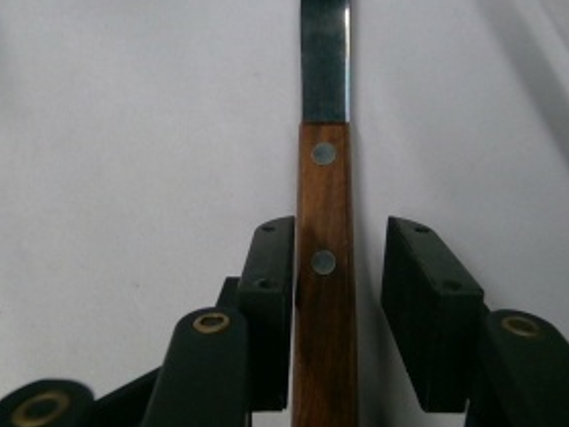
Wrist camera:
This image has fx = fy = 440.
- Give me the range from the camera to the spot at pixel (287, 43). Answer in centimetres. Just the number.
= 12.8
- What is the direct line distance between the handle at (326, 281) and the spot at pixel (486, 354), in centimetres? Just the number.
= 3.6
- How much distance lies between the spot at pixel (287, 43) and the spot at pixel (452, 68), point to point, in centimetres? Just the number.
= 4.7
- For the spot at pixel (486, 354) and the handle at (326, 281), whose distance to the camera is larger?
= handle at (326, 281)
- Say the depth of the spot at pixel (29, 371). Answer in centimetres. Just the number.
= 12.0
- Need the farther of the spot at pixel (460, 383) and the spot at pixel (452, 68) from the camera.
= spot at pixel (452, 68)
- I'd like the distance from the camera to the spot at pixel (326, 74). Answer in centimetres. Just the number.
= 12.1
